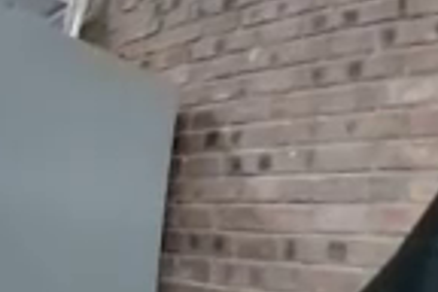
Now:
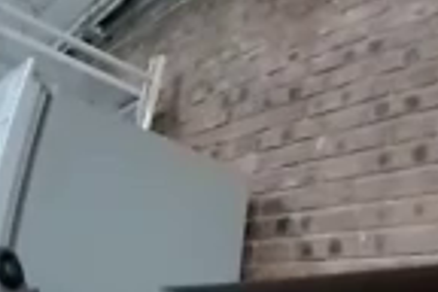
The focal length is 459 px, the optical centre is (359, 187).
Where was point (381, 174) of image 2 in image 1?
[314, 89]
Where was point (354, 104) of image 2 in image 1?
[290, 16]
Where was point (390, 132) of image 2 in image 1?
[326, 46]
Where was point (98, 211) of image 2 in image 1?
[17, 121]
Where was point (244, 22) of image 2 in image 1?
out of view
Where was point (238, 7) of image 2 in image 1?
out of view
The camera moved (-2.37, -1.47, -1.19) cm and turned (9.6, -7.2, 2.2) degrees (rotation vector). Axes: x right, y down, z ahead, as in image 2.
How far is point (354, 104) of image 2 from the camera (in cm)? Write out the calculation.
Match in image 1: (290, 16)
Lens distortion: too large to triangulate
Estimated depth ≈ 104.2 cm
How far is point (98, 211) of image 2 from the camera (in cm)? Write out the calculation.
Match in image 1: (17, 121)
Lens distortion: too large to triangulate
Estimated depth ≈ 73.8 cm
